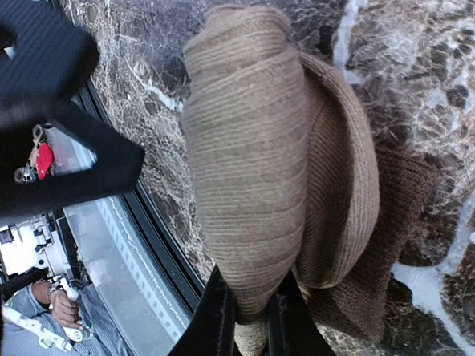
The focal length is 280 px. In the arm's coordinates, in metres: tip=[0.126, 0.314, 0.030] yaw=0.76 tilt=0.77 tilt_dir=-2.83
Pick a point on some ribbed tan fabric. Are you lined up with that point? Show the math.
Ribbed tan fabric: at (245, 116)
Going straight down, the gripper lands at: (294, 241)
Offset right in the image ≈ 0.010 m, after correcting for the viewing angle (in raw pixels, the point is left of the landing spot)
Offset up in the image ≈ 0.047 m
Image right, in the arm's axes = (cos(yaw), sin(yaw)) = (cos(0.76), sin(0.76)) = (0.725, 0.689)
Image up, in the arm's axes = (-sin(yaw), cos(yaw)) = (-0.689, 0.725)
Move = offset right × image right + offset up × image up = 0.010 × (0.725, 0.689) + 0.047 × (-0.689, 0.725) = (-0.025, 0.041) m
New position = tip + move = (0.126, 0.314) + (-0.025, 0.041) = (0.101, 0.355) m
Distance to move = √((-0.025)² + 0.041²) = 0.048 m
Lined up (within 0.02 m)? 0.048 ≥ 0.02, so no
